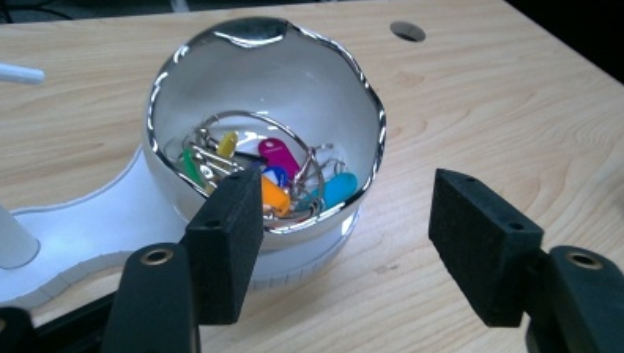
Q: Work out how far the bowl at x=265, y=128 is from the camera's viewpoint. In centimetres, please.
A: 25.5 cm
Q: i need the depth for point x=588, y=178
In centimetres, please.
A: 33.5 cm
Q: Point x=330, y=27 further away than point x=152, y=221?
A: Yes
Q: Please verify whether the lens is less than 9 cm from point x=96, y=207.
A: No
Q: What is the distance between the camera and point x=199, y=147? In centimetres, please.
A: 19.7 cm
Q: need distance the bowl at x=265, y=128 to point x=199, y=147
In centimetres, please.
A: 6.8 cm
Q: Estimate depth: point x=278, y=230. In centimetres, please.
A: 16.6 cm
